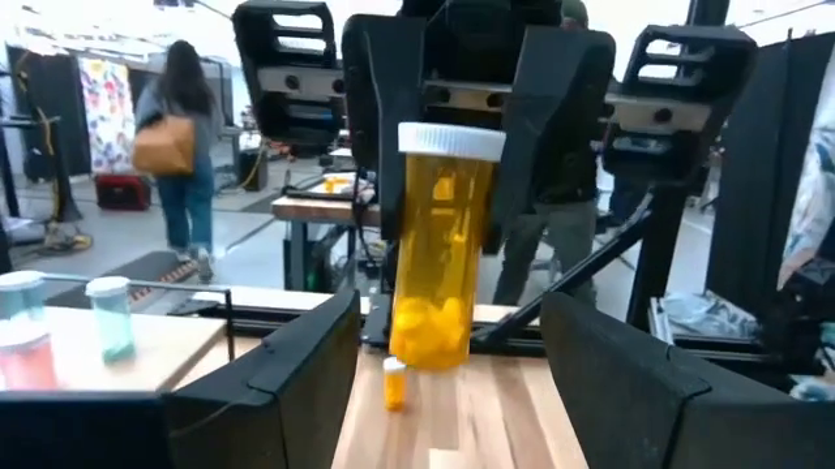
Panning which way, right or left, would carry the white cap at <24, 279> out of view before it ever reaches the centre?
right
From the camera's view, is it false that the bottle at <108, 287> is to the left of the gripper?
no
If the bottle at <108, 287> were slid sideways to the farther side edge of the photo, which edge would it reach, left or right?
right
